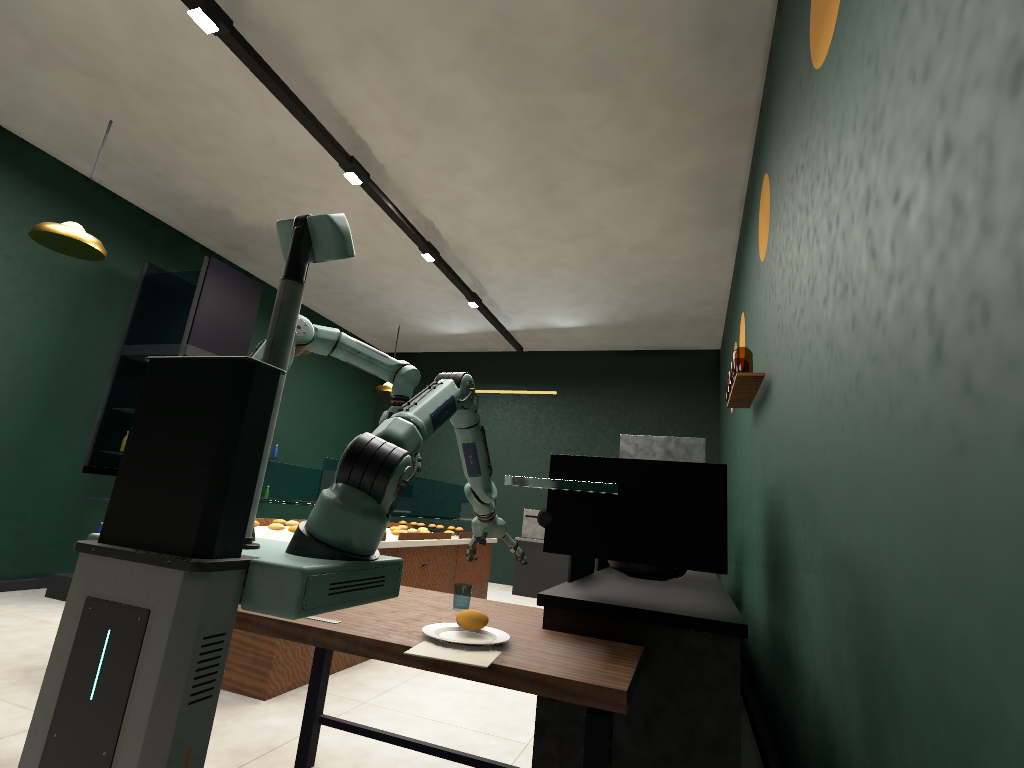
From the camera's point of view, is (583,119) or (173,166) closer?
(583,119)

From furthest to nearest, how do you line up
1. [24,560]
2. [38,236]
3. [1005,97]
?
1. [24,560]
2. [38,236]
3. [1005,97]

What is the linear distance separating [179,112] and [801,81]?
182.92 inches

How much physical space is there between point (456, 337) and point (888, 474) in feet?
27.36

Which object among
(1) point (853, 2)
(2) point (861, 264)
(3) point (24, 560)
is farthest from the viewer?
(3) point (24, 560)

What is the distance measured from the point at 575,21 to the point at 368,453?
10.811 feet

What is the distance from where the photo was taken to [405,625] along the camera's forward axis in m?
1.60

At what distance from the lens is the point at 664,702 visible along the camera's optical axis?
5.202ft

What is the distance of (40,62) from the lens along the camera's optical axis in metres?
3.93

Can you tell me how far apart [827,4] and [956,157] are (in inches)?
53.38

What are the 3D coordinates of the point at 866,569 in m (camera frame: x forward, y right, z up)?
(1.350, 0.929, -0.486)

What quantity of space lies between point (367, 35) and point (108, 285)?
4.25 m

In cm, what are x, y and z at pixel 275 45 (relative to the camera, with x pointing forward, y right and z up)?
(357.2, -164.1, 234.8)

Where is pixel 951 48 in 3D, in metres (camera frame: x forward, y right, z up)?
(0.936, 0.799, 0.610)

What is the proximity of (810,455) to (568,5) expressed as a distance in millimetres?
2890

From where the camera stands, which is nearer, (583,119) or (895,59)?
(895,59)

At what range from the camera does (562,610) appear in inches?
68.89

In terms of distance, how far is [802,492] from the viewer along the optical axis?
213.3 centimetres

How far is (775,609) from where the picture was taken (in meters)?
2.76

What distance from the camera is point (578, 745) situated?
1628 millimetres

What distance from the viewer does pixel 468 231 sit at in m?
5.70

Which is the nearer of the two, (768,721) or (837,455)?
(837,455)

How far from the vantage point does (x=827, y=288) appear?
177.8 centimetres
